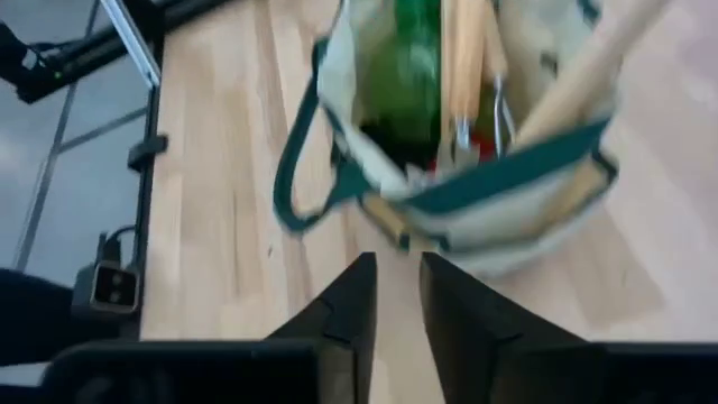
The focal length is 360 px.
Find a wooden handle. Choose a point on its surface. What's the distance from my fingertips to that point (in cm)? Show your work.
Where the fingertips would meet: at (396, 265), depth ≈ 10.9 cm
Wooden handle: at (587, 73), depth ≈ 13.3 cm
Ahead = object depth − fingertip depth = 13.3 − 10.9 = 2.4 cm
Right of the fingertips ≈ 7.3 cm
Down from the fingertips ≈ -6.7 cm
Total distance = √(ahead² + right² + down²) = √(2.4² + 7.3² + (-6.7)²) = 10.2 cm
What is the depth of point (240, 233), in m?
0.358
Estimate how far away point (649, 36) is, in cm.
30.4
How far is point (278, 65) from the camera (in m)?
0.447
